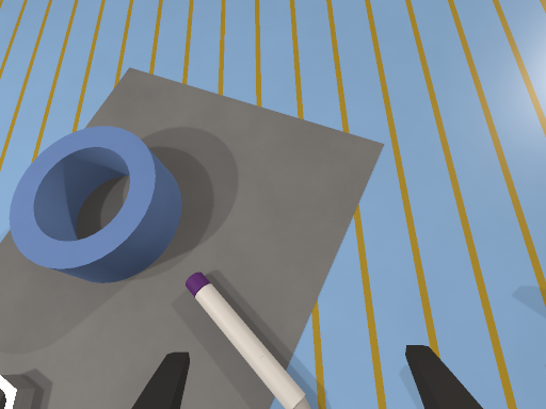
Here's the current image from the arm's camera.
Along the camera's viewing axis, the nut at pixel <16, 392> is 25 cm out.
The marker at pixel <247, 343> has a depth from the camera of 24 cm.
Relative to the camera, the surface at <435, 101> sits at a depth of 30 cm.
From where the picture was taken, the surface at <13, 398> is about 25 cm away.
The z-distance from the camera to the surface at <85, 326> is 28 cm.
